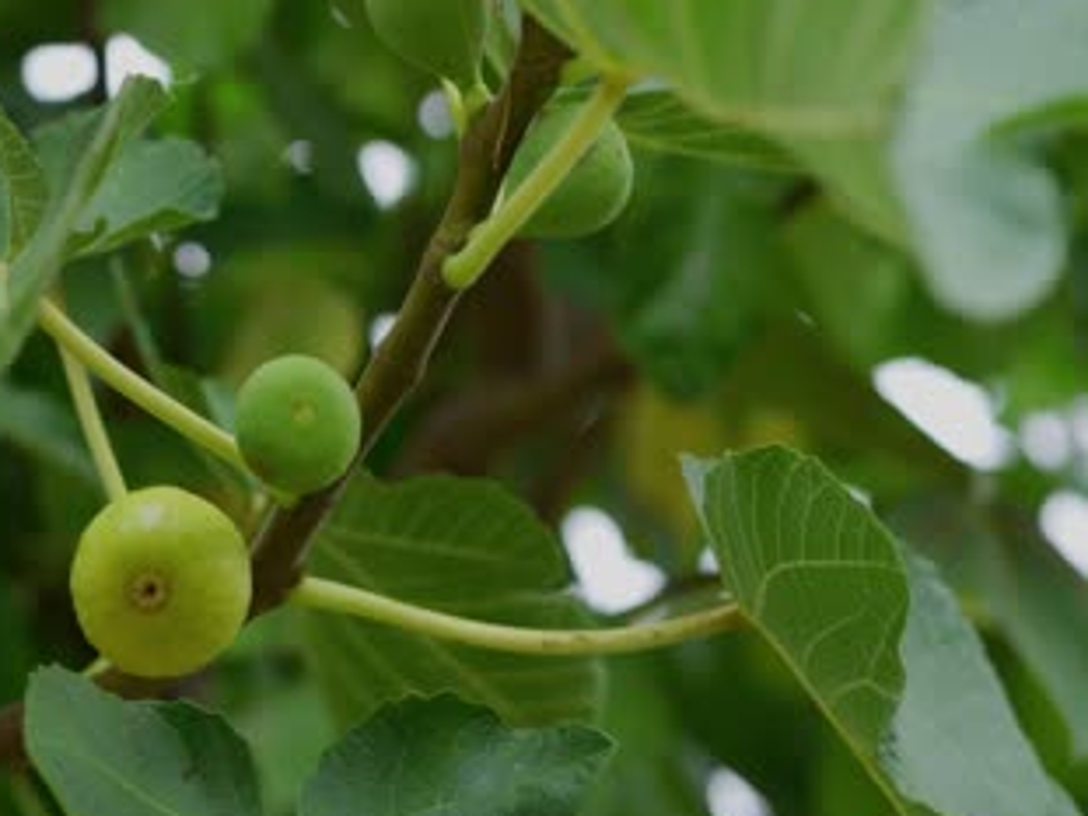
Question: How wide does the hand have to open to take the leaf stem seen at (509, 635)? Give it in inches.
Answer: 0.2 inches

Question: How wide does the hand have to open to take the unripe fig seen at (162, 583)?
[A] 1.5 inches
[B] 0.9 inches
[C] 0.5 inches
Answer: A

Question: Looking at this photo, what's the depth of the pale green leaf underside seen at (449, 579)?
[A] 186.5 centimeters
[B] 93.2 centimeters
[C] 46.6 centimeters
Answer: B

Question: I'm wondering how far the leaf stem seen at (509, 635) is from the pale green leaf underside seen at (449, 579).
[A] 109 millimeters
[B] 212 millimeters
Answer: A

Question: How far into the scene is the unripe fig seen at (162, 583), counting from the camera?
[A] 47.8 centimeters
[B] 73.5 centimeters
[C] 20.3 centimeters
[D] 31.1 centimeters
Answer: B

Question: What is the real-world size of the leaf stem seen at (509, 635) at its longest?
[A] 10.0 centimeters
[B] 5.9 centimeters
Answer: A

